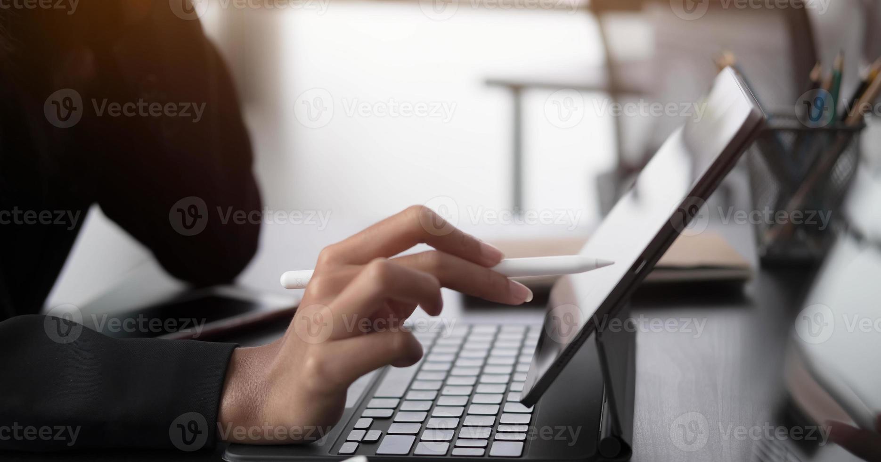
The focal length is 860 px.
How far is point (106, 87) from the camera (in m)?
0.766
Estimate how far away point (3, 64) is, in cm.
60.9
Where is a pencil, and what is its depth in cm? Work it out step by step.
Position in the image: (837, 82)
Opposite edges: (833, 119), (840, 51)
Size in the image = sqrt((840 - 833)^2 + (119 - 51)^2) = 68 px
Real size: about 5.2 cm
Distance from the camera = focal length * real size / size in the image = 860 * 5.2 / 68 = 65.8 cm
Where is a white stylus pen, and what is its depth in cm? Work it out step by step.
Position in the image: (503, 268)
Opposite edges: (281, 278), (611, 263)
Size in the image = sqrt((611 - 281)^2 + (278 - 263)^2) = 330 px
Real size: about 15.3 cm
Distance from the camera = focal length * real size / size in the image = 860 * 15.3 / 330 = 39.9 cm
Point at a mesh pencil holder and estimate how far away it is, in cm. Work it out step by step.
Position in the image: (799, 187)
Opposite edges: (779, 263), (815, 128)
Size in the image = sqrt((815 - 779)^2 + (263 - 128)^2) = 140 px
Real size: about 10.7 cm
Distance from the camera = focal length * real size / size in the image = 860 * 10.7 / 140 = 65.7 cm
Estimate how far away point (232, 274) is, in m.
0.763
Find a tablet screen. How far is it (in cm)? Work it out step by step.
Position in the image: (646, 222)
Opposite edges: (521, 400), (744, 90)
Size in the image = sqrt((744 - 521)^2 + (400 - 90)^2) = 382 px
Real size: about 17.1 cm
Distance from the camera = focal length * real size / size in the image = 860 * 17.1 / 382 = 38.5 cm
